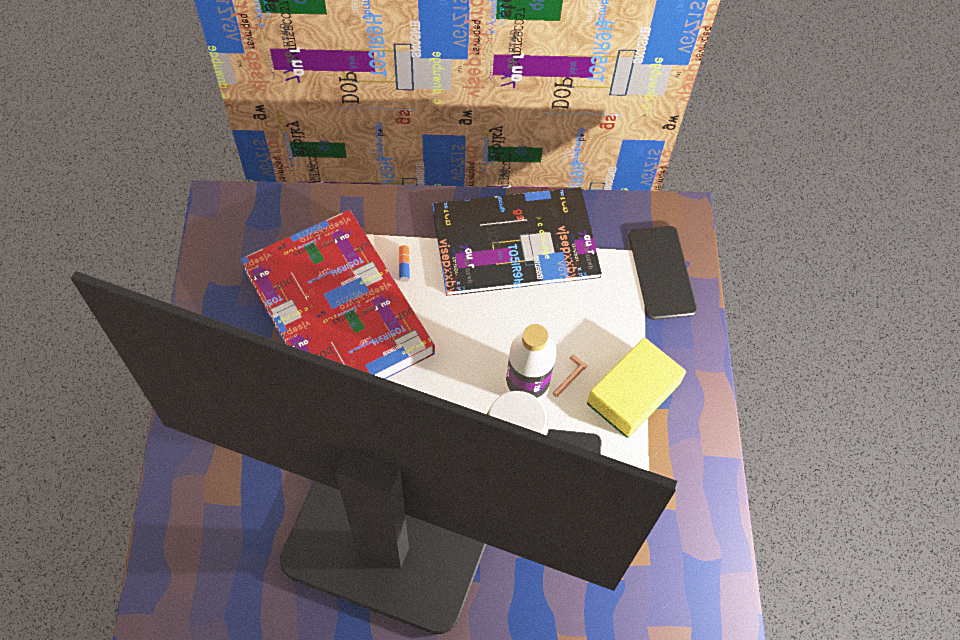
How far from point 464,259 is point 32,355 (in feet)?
3.798

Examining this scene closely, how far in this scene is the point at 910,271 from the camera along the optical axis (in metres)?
2.249

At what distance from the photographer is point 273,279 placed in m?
1.330

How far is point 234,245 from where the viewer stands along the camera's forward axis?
138.8cm

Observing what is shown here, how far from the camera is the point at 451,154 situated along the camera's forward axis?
5.859 feet

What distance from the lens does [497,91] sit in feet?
5.380

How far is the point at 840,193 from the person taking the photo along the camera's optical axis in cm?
234.4

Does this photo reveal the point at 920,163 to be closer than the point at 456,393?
No

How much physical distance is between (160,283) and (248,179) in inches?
17.77

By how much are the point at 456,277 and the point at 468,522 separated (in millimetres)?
428

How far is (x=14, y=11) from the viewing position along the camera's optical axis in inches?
99.63

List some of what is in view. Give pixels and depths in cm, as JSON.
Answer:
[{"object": "hex key", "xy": [571, 376], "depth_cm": 130.0}, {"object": "sponge", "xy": [635, 387], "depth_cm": 126.0}]

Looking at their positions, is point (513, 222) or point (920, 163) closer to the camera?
point (513, 222)

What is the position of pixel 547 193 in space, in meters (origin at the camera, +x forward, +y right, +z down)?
(1.429, 0.095, -0.178)

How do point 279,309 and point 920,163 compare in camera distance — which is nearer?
point 279,309

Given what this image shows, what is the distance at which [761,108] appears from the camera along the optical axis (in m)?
2.456

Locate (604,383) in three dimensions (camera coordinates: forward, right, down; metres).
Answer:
(1.261, 0.154, 0.079)

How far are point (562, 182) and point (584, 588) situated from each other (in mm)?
879
